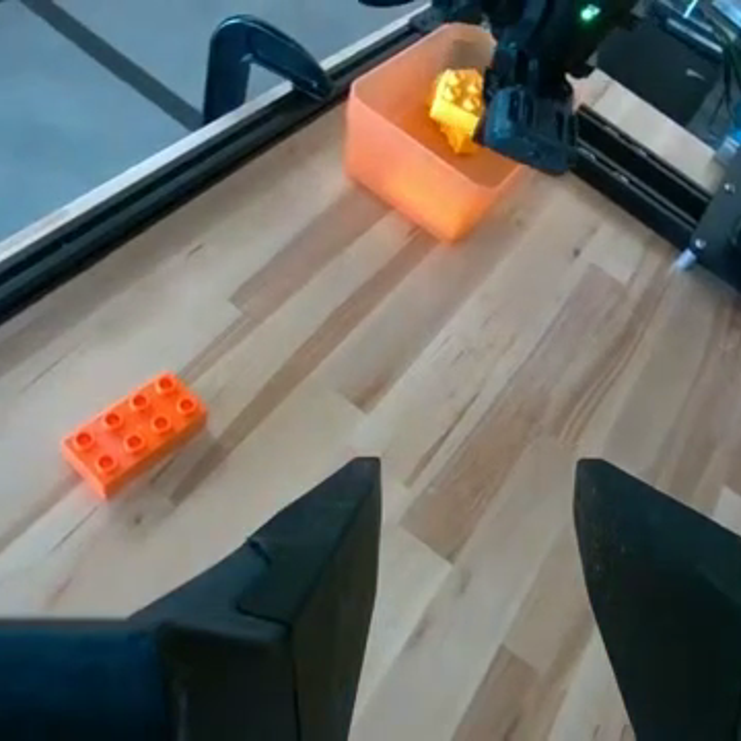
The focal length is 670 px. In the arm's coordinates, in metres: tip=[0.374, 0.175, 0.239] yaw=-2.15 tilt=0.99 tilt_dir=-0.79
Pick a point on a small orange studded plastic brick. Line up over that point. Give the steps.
Small orange studded plastic brick: pixel (120, 443)
Where the gripper would land: (286, 715)
Gap right in the image ≈ -0.098 m
Gap up in the image ≈ 0.113 m
Image right, in the arm's axes = (cos(yaw), sin(yaw)) = (cos(-2.15), sin(-2.15)) = (-0.547, -0.837)
Image up, in the arm's axes = (-sin(yaw), cos(yaw)) = (0.837, -0.547)
Move = gap right * image right + gap up * image up = -0.098 * (-0.547, -0.837) + 0.113 * (0.837, -0.547) = (0.148, 0.020) m
Goal = tip + move = (0.374, 0.175) + (0.148, 0.020) = (0.522, 0.195) m
Length of the move = sqrt(0.148^2 + 0.020^2) = 0.149 m
Lined up before moving (within 0.02 m)? 0.149 >= 0.02, so no
